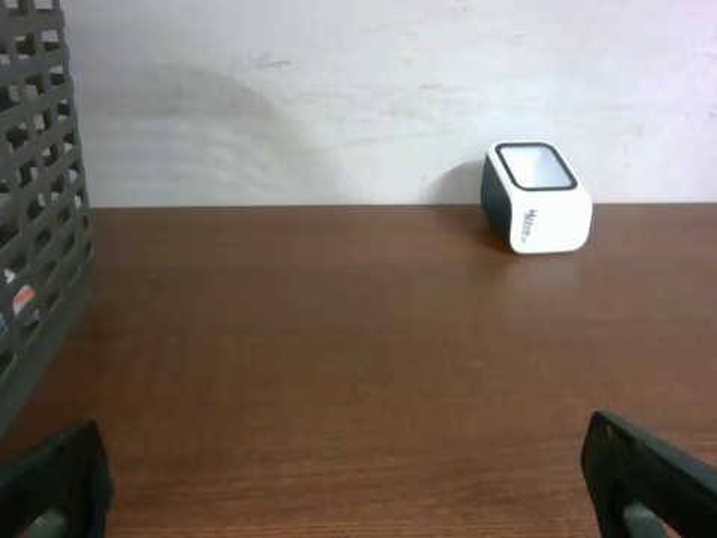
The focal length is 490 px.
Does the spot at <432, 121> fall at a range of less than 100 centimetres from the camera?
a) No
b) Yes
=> b
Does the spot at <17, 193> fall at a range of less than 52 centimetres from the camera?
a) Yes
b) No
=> a
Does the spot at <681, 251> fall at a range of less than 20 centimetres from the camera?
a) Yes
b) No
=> b
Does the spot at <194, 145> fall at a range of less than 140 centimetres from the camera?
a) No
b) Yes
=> b
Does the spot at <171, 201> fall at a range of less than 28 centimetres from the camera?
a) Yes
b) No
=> b
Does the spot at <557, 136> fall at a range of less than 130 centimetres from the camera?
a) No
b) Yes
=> b
